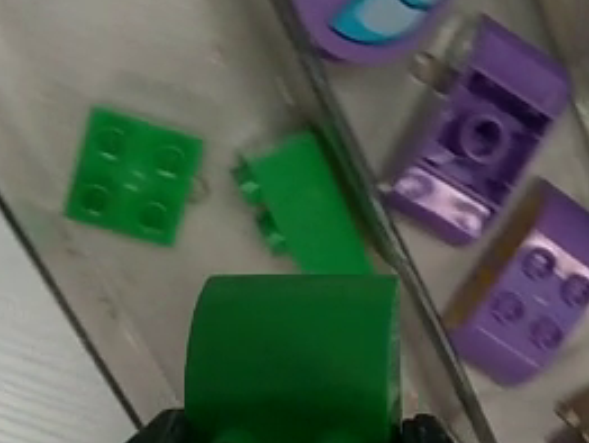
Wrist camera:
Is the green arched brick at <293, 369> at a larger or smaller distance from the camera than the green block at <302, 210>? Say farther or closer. closer
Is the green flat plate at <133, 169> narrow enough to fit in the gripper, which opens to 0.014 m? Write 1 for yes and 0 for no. 0
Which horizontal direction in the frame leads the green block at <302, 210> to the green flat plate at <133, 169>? left
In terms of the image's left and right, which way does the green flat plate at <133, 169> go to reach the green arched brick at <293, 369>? right
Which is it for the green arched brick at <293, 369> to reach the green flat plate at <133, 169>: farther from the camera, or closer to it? farther
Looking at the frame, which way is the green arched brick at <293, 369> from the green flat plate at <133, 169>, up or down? down
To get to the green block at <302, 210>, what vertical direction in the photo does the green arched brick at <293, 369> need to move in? up
